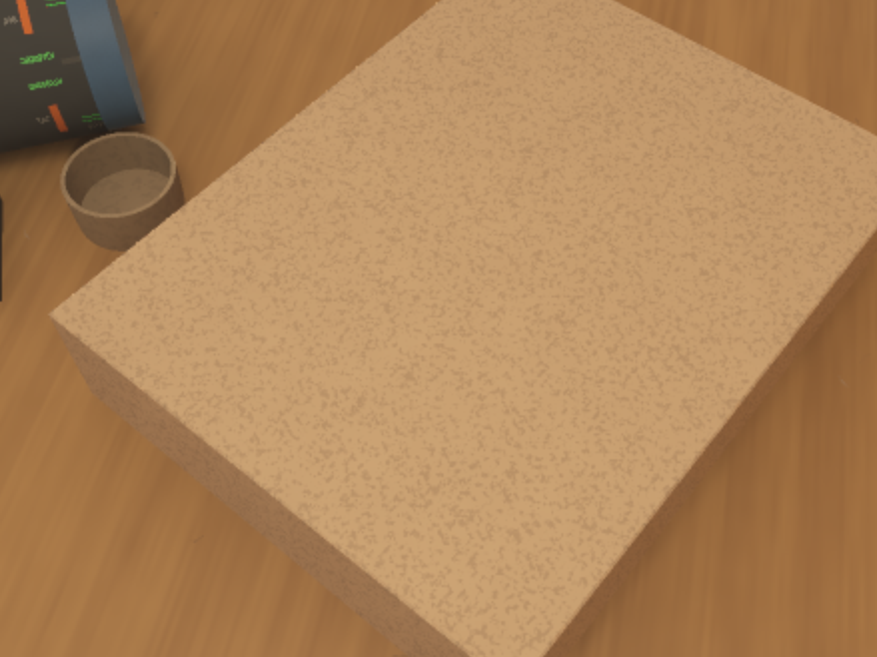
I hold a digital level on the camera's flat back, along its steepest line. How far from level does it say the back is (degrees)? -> ~34 deg
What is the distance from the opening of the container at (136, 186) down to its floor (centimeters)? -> ~1.9 cm
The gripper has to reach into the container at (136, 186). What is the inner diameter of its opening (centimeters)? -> ~4.2 cm
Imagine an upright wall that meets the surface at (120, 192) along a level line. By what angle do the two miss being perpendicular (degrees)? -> ~0 deg
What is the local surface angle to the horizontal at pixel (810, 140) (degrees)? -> ~0 deg
